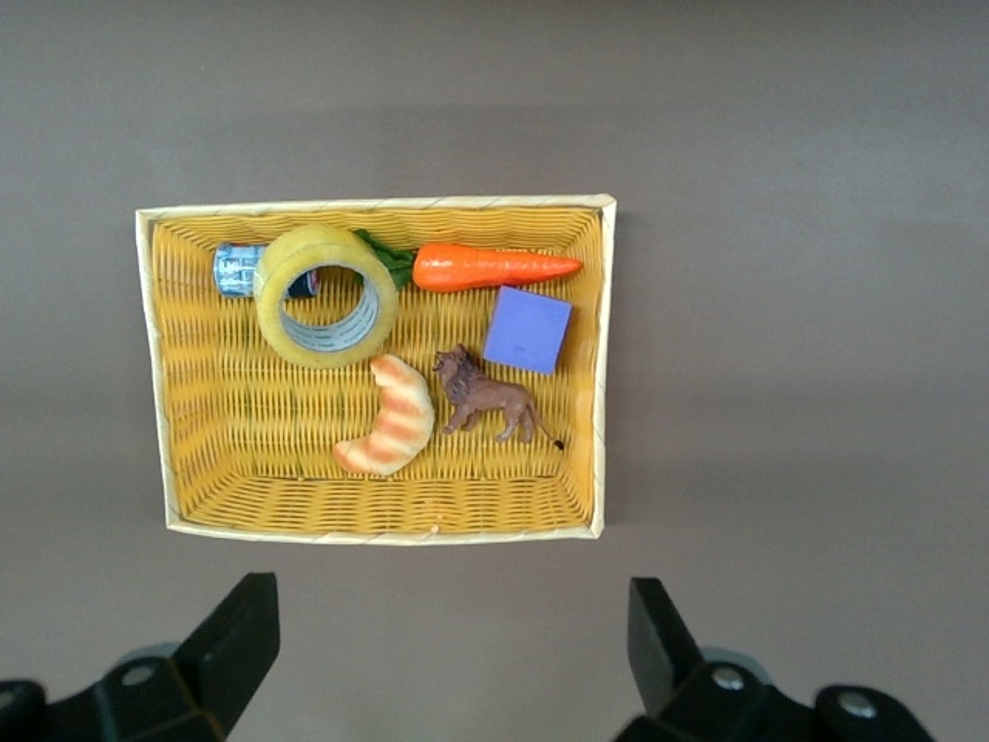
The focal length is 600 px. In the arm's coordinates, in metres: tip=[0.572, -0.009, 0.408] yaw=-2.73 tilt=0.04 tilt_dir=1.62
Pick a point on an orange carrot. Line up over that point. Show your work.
Orange carrot: at (448, 266)
Going straight down, the gripper lands at: (488, 373)
Gap right in the picture ≈ -0.031 m
Gap up in the picture ≈ 0.096 m
Picture right, in the arm's axes = (cos(yaw), sin(yaw)) = (cos(-2.73), sin(-2.73)) = (-0.916, -0.400)
Picture up, in the arm's axes = (-sin(yaw), cos(yaw)) = (0.400, -0.916)
Move = gap right × picture right + gap up × picture up = -0.031 × (-0.916, -0.400) + 0.096 × (0.400, -0.916) = (0.067, -0.076) m
Target = tip + move = (0.572, -0.009) + (0.067, -0.076) = (0.639, -0.085) m
Length of the move = √(0.067² + (-0.076)²) = 0.101 m
Lined up to begin with (within 0.02 m)? 0.101 ≥ 0.02, so no
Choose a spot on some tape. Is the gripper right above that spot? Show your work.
Tape: at (348, 340)
Going straight down, the gripper lands at: (488, 373)
Gap right in the picture ≈ -0.119 m
Gap up in the picture ≈ 0.035 m
Picture right, in the arm's axes = (cos(yaw), sin(yaw)) = (cos(-2.73), sin(-2.73)) = (-0.916, -0.400)
Picture up, in the arm's axes = (-sin(yaw), cos(yaw)) = (0.400, -0.916)
Move = gap right × picture right + gap up × picture up = -0.119 × (-0.916, -0.400) + 0.035 × (0.400, -0.916) = (0.123, 0.016) m
Target = tip + move = (0.572, -0.009) + (0.123, 0.016) = (0.695, 0.007) m
Length of the move = √(0.123² + 0.016²) = 0.124 m
Lined up (within 0.02 m)? 0.124 ≥ 0.02, so no
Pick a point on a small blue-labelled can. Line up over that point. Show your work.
Small blue-labelled can: at (235, 262)
Going straight down, the gripper lands at: (488, 373)
Gap right in the picture ≈ -0.209 m
Gap up in the picture ≈ 0.102 m
Picture right, in the arm's axes = (cos(yaw), sin(yaw)) = (cos(-2.73), sin(-2.73)) = (-0.916, -0.400)
Picture up, in the arm's axes = (-sin(yaw), cos(yaw)) = (0.400, -0.916)
Move = gap right × picture right + gap up × picture up = -0.209 × (-0.916, -0.400) + 0.102 × (0.400, -0.916) = (0.232, -0.010) m
Target = tip + move = (0.572, -0.009) + (0.232, -0.010) = (0.804, -0.019) m
Length of the move = √(0.232² + (-0.010)²) = 0.232 m
Lined up to begin with (within 0.02 m)? 0.232 ≥ 0.02, so no
